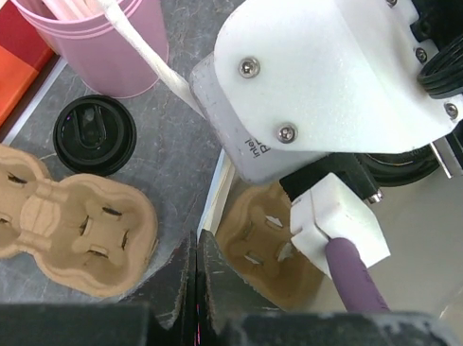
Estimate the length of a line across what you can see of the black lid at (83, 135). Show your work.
Physical size ≈ 8.8 cm
Opposite edges: (53, 135), (135, 135)
Size in the image = 135 - 53 = 82 px
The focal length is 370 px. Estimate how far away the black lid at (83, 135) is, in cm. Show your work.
Distance from the camera = focal length * physical size / size in the image = 370 * 8.8 / 82 = 39.7 cm
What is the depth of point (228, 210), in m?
0.343
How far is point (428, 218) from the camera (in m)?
0.374
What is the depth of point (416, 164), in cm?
24.5
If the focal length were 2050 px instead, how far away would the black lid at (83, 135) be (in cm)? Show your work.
Distance from the camera = focal length * physical size / size in the image = 2050 * 8.8 / 82 = 220.0 cm
